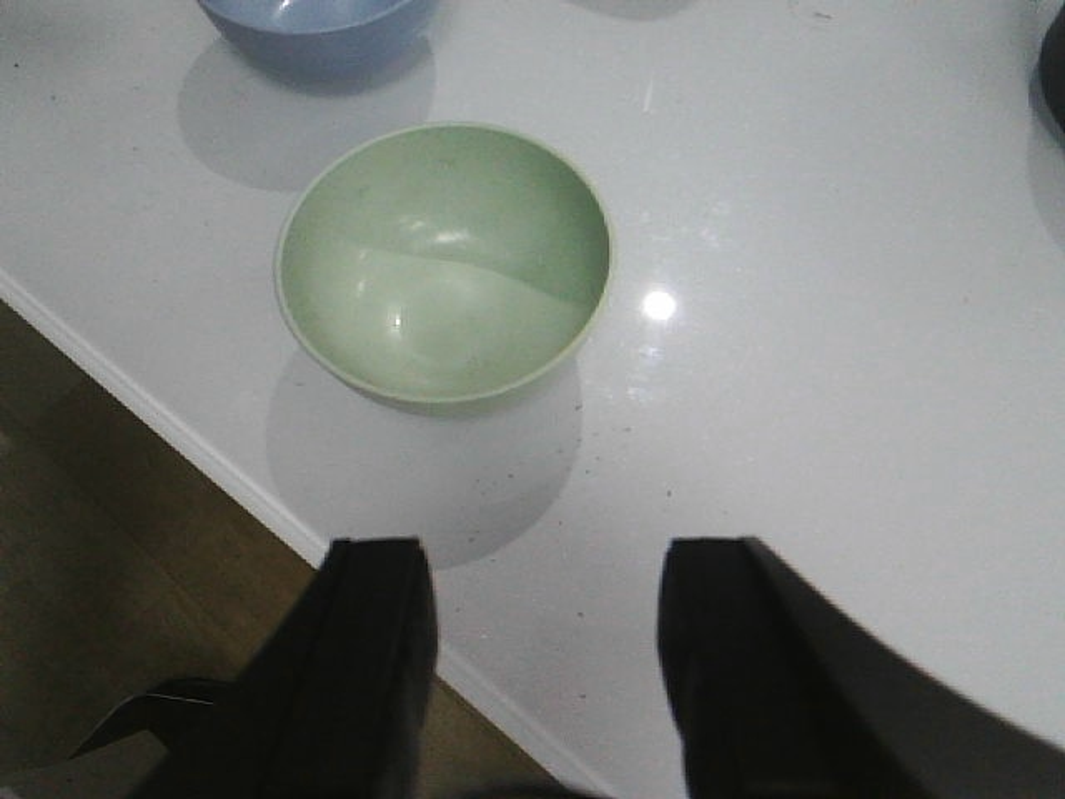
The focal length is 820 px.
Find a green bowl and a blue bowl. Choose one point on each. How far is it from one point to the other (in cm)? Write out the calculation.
Green bowl: at (445, 253), depth ≈ 38.3 cm
Blue bowl: at (308, 40), depth ≈ 38.5 cm
Offset across the image ≈ 11.8 cm
Depth offset = 38.5 − 38.3 = 0.2 cm
Distance = √(offset across the image² + depth offset²) = √(11.8² + 0.2²) = 11.8 cm
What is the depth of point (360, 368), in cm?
34.1
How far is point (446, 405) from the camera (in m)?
0.30
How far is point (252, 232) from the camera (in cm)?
40.2
